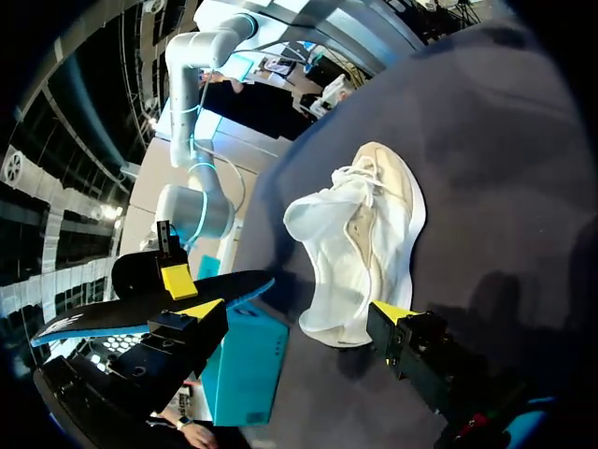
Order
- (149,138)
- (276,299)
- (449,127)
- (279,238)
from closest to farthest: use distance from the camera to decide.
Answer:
(449,127) < (276,299) < (279,238) < (149,138)

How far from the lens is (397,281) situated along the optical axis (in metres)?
0.188

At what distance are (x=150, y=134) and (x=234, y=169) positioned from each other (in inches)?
225.34

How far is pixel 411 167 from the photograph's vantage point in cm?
25.3

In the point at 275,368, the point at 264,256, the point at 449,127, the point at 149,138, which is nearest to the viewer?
the point at 449,127

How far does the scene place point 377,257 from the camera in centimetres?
17.2

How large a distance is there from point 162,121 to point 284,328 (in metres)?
2.186

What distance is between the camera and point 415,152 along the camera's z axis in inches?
9.87

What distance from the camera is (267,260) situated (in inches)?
23.77

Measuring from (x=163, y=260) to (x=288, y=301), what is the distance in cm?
30.6

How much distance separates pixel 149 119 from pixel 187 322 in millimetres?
7712

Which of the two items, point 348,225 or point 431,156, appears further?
point 431,156

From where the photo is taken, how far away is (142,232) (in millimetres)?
1715

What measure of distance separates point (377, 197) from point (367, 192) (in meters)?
0.019

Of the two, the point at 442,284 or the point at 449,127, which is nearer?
the point at 442,284

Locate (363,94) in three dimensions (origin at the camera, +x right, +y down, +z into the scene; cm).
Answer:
(17.6, -35.5, 41.3)

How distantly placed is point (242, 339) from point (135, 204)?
7.108ft

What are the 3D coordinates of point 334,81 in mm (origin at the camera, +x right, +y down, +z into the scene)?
(465, -1866, 1967)

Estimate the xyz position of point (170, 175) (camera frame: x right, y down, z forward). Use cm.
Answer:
(-138.4, -58.7, 178.1)

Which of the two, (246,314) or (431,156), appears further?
(246,314)

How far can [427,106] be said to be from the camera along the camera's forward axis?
0.236 metres

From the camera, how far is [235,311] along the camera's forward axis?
1.404ft

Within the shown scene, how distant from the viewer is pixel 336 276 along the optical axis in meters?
0.223
